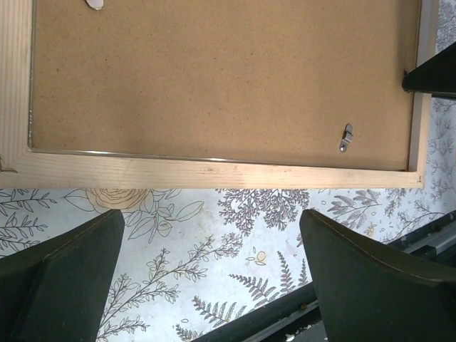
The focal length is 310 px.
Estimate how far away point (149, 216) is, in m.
0.18
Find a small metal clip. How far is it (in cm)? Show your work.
Position in the image: (347, 138)
Endpoints: (343, 151), (351, 125)
Apparent size = sqrt((351 - 343)^2 + (151 - 125)^2) = 27 px
True size ≈ 2.2 cm
Depth = focal length * true size / apparent size = 310 * 2.2 / 27 = 25.3 cm
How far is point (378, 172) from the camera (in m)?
0.25
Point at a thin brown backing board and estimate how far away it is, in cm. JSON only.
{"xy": [219, 78], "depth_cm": 18.1}
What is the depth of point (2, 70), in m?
0.12
